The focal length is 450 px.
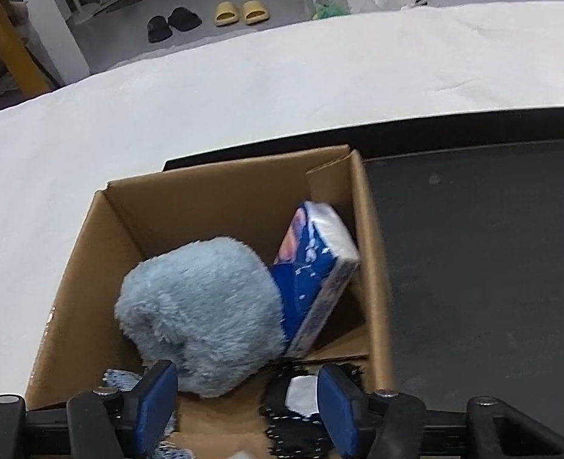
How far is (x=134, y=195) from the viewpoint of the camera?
0.850 ft

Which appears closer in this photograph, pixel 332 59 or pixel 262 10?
pixel 332 59

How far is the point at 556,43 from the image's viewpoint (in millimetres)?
453

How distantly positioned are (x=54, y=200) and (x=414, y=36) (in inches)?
18.33

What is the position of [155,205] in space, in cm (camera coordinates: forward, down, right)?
(26.3, -1.5, -7.4)

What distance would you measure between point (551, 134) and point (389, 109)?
16.0cm

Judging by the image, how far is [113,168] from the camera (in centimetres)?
46.3

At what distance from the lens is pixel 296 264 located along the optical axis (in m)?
0.234

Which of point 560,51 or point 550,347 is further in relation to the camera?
point 560,51

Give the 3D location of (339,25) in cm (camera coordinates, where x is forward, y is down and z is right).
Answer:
(58.0, -27.8, 8.2)

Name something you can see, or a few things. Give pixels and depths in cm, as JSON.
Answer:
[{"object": "black tray", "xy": [508, 286], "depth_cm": 26.3}]

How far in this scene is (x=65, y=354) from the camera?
0.645 ft

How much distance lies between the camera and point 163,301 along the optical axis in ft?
0.670

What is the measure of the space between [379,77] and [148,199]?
12.41 inches

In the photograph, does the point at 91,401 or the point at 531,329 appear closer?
the point at 91,401

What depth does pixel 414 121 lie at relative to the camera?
33.8 centimetres

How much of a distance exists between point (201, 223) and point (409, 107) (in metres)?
0.256

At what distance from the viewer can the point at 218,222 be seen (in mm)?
268
